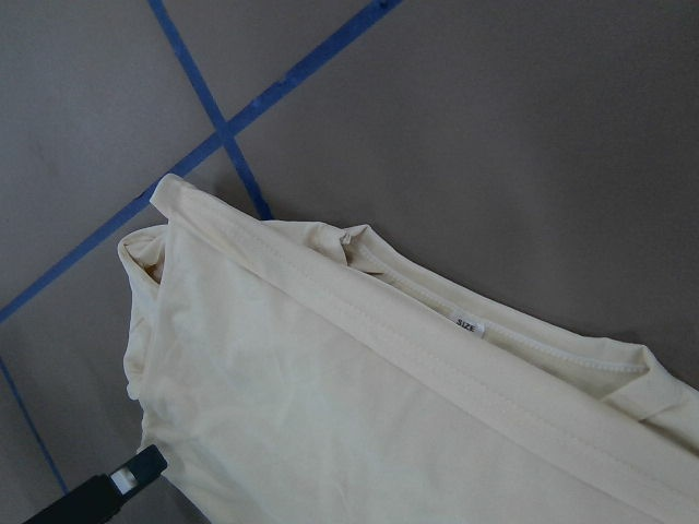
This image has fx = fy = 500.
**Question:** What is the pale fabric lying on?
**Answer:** The pale fabric is lying on a grey surface marked with blue lines.

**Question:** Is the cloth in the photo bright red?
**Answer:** No, it's cream.

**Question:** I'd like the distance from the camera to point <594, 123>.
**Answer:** 224 millimeters

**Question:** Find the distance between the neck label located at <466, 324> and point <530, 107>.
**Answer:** 113 millimeters

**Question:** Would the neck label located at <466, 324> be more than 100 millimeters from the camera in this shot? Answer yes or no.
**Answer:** yes

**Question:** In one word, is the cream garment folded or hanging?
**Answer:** Folded

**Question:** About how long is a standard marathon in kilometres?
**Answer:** About 42 kilometres.

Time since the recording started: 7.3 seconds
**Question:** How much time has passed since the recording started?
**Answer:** 7.3 seconds have passed since the recording started.

